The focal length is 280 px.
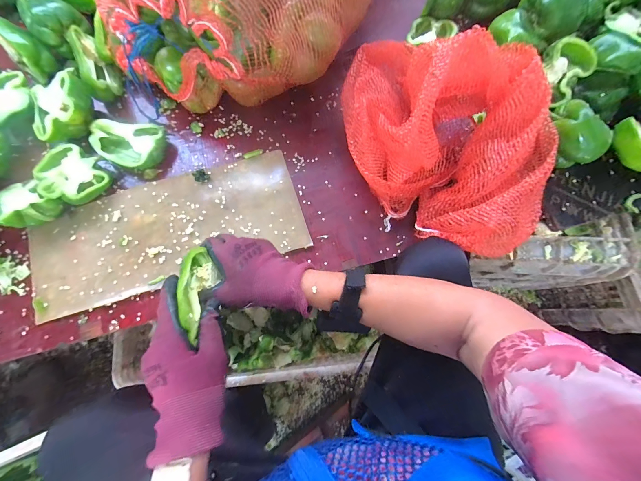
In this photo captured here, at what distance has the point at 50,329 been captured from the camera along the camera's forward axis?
42.5 cm

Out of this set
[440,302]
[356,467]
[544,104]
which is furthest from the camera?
[544,104]

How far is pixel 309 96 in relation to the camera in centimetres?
53.2

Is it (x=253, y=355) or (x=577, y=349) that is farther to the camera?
(x=253, y=355)

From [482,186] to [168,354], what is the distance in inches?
16.84

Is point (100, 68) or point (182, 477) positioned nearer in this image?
point (182, 477)

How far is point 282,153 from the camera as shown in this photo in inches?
19.74

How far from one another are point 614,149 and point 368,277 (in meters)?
0.491

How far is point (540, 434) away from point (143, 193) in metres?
0.552

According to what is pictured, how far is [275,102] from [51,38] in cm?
38.7

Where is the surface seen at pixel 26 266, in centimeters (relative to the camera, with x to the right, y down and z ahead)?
(-46.1, 4.1, 44.4)

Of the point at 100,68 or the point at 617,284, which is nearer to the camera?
the point at 100,68

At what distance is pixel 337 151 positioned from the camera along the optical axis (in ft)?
1.658

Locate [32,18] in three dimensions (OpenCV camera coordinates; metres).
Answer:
(-0.477, -0.368, 0.469)

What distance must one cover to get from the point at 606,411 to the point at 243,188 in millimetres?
473

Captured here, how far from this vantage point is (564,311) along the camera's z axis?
0.702 m

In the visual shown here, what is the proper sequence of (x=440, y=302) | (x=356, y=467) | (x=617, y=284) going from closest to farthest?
(x=356, y=467) → (x=440, y=302) → (x=617, y=284)

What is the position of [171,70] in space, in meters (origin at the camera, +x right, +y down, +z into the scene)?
(-0.234, -0.266, 0.442)

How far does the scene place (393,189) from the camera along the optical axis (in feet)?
1.374

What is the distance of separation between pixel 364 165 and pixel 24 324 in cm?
56.4

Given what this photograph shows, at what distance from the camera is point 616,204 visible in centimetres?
47.4

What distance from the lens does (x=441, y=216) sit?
416mm

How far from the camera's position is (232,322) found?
0.541 metres
